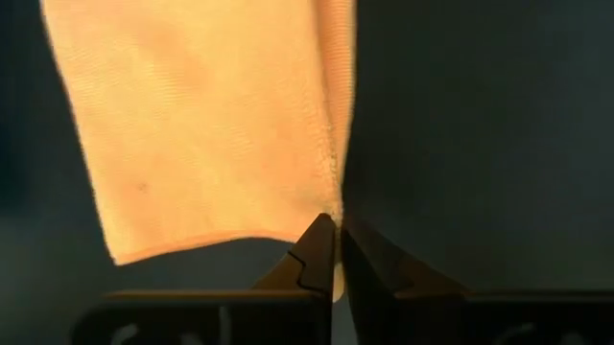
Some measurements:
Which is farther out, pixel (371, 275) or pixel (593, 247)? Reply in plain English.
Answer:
Looks like pixel (593, 247).
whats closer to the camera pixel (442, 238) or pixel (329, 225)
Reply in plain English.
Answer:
Going with pixel (329, 225).
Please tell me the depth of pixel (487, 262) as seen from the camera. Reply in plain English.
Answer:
Somewhere near 18 centimetres.
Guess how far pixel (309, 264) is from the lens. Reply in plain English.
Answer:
It's 7 centimetres away.
